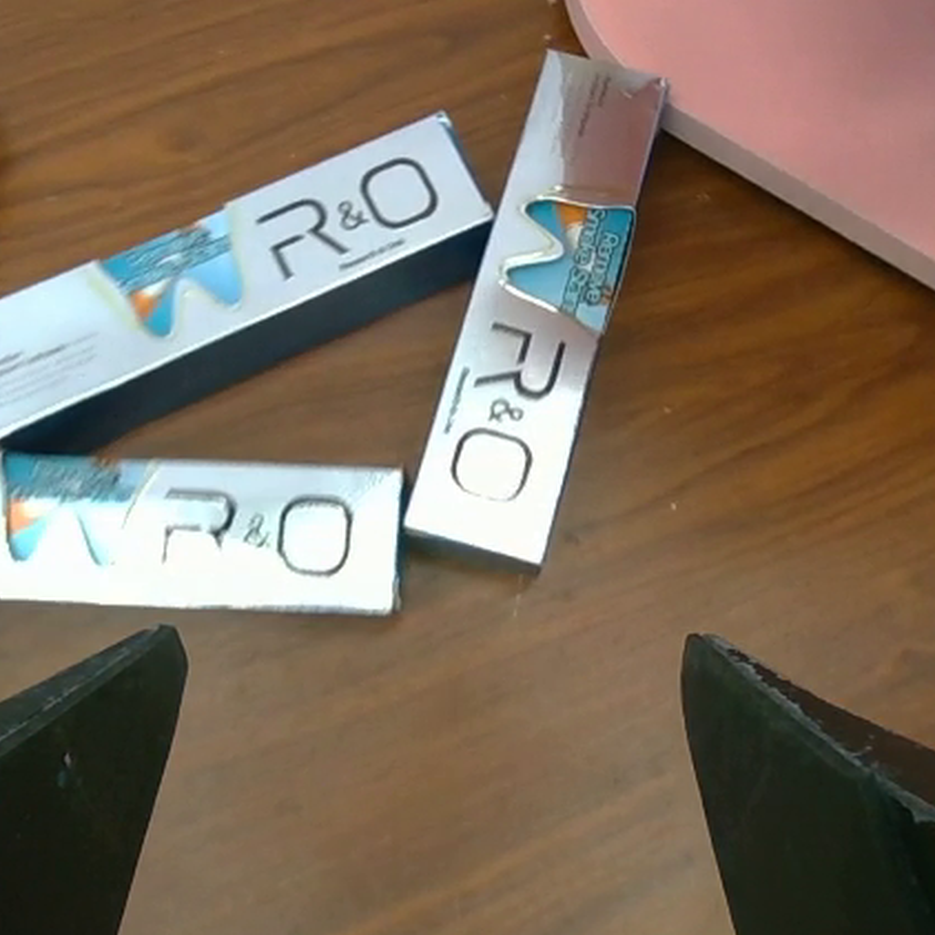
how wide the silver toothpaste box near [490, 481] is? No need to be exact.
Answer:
Probably around 46 mm.
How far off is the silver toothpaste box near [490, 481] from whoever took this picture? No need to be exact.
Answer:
283 mm from the camera.
